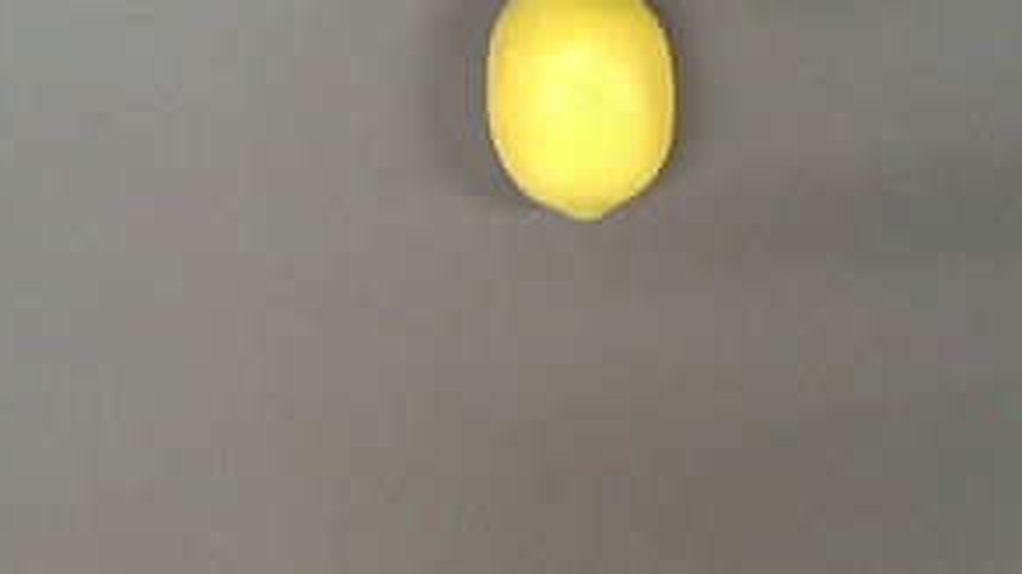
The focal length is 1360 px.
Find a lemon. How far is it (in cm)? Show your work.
Position in the image: (575, 54)
Edges: (488, 84), (673, 84)
Size in the image = 673 − 488 = 185 px
Actual size ≈ 6.5 cm
Depth = focal length × actual size / size in the image = 1360 × 6.5 / 185 = 47.8 cm
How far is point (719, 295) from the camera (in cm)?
53.5
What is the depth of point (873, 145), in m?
0.523
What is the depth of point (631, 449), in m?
0.548
